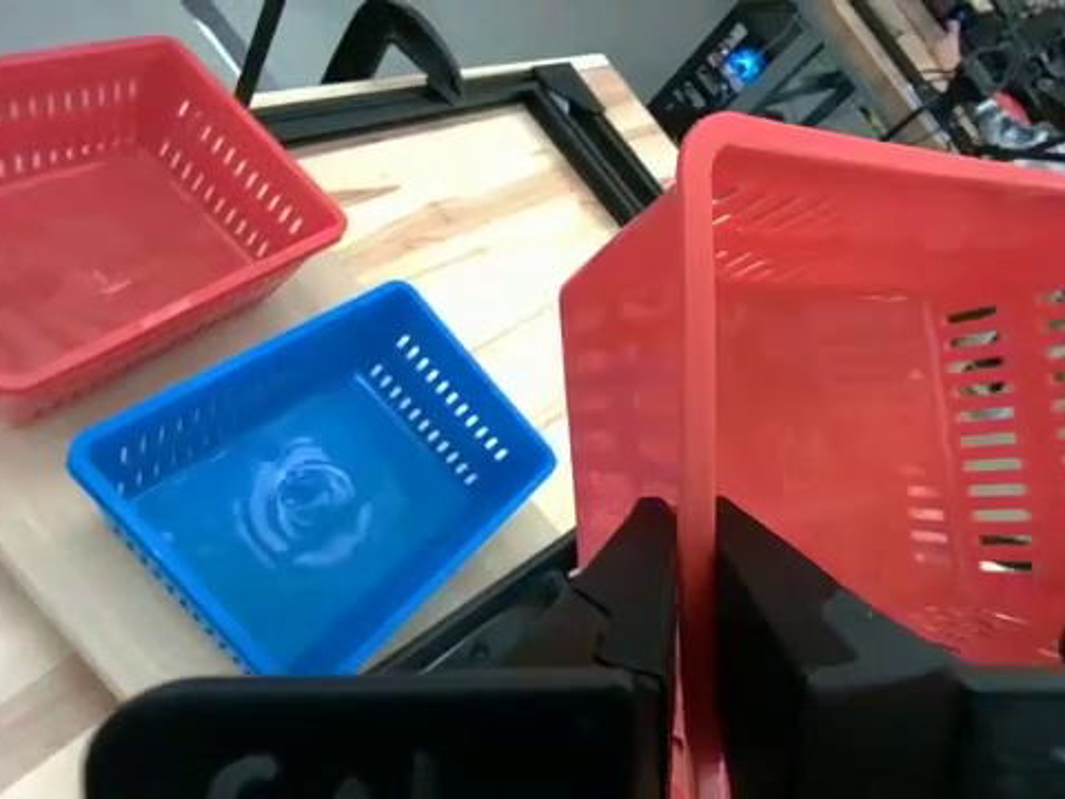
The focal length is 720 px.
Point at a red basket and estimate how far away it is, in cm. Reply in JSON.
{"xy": [109, 211], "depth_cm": 31.6}
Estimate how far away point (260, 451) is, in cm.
31.6
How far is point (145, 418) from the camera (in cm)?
23.7
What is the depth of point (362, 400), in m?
0.355
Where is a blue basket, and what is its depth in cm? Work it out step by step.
Pixel: (302, 484)
Edge pixels: (171, 592), (457, 342)
Size in the image = sqrt((457 - 171)**2 + (592 - 342)**2) = 380 px
True size ~ 15.4 cm
Distance from the camera = focal length * true size / size in the image = 720 * 15.4 / 380 = 29.2 cm
